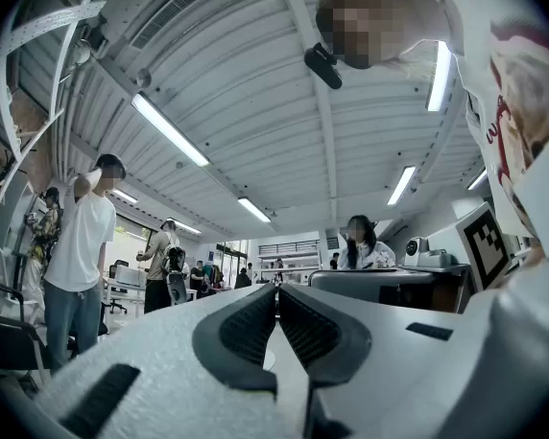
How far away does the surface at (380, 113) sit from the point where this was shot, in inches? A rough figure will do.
55
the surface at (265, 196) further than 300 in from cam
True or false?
False
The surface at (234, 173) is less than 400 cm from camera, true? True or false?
True
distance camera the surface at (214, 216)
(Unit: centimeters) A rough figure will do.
428
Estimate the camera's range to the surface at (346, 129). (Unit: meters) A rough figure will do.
1.72
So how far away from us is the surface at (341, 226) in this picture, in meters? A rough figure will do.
4.22
